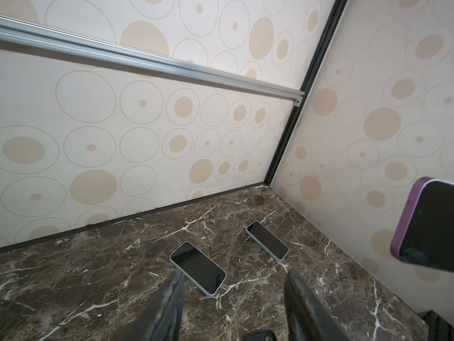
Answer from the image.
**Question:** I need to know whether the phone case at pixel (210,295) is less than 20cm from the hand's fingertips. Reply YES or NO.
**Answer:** NO

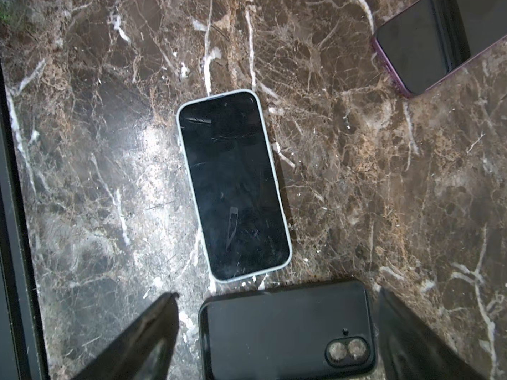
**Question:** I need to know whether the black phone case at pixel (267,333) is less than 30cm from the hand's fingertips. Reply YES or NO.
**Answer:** YES

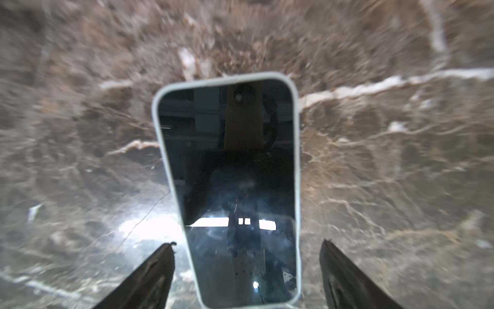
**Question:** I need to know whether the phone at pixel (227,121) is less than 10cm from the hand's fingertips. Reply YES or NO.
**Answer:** YES

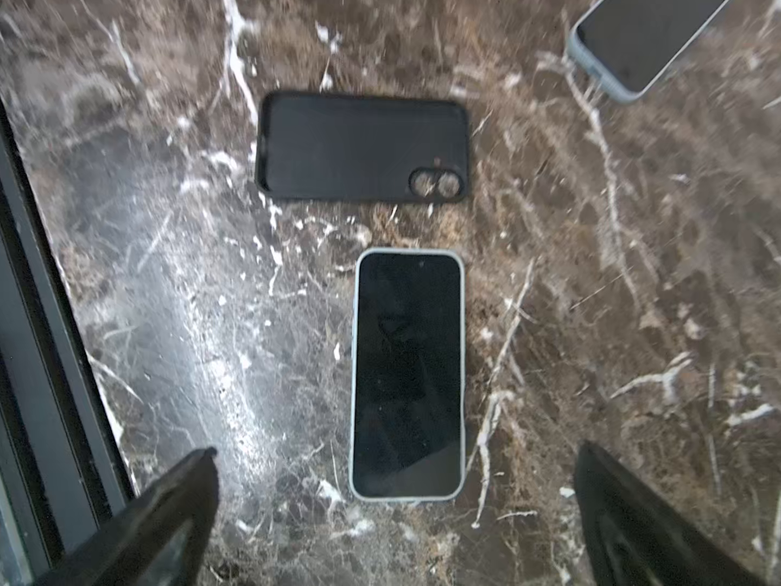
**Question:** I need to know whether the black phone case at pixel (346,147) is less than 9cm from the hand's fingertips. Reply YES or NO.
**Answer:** NO

